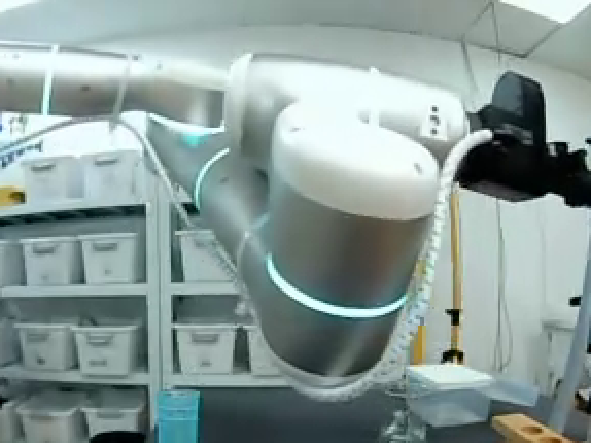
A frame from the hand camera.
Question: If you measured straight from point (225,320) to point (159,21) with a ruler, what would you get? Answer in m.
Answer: 1.9 m.

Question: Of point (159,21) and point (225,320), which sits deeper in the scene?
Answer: Point (159,21).

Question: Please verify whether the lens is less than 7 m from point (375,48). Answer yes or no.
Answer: Yes.

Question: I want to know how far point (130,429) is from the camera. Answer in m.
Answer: 1.8 m.

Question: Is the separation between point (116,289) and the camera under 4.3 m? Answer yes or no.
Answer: Yes.

